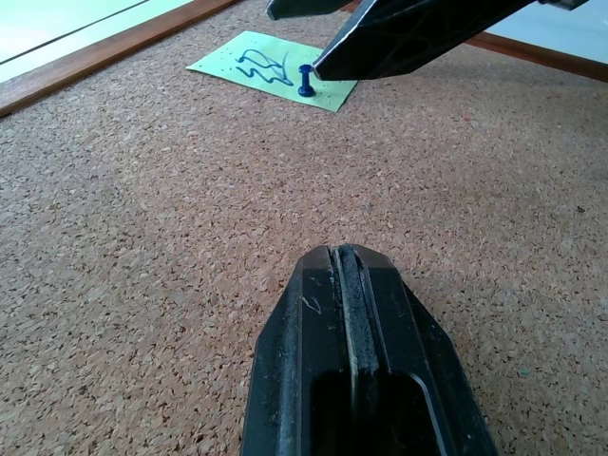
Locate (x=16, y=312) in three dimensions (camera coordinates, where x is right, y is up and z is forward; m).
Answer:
(-0.076, -0.022, 0.097)

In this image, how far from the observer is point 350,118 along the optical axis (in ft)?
0.538

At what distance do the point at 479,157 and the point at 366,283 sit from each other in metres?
0.106

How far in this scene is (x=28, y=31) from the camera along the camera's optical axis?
0.221 metres

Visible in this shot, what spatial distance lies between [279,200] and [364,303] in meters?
0.066

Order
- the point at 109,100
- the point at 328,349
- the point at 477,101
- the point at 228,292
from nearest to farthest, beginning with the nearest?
the point at 328,349, the point at 228,292, the point at 109,100, the point at 477,101

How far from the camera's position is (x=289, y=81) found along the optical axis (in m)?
0.181

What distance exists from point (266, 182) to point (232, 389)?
7.2 cm

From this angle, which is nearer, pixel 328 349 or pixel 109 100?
pixel 328 349

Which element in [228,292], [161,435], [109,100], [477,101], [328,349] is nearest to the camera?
[328,349]

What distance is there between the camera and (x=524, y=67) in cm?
20.8

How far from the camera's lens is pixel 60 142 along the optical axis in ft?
0.459

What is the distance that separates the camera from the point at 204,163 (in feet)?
0.453

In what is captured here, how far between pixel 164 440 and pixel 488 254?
0.106 m

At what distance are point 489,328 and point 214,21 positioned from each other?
0.714ft

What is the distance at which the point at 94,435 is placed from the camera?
80 millimetres

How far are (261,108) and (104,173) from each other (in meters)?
0.070

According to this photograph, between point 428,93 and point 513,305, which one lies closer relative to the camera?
point 513,305

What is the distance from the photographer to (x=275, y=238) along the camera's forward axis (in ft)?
0.390

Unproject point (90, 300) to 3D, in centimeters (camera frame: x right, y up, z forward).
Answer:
(-5.8, -1.9, 10.1)

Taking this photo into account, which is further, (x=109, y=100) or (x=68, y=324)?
(x=109, y=100)

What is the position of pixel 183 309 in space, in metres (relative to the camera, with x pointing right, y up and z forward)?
(-0.033, -0.022, 0.101)

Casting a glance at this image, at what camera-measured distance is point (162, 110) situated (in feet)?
0.517
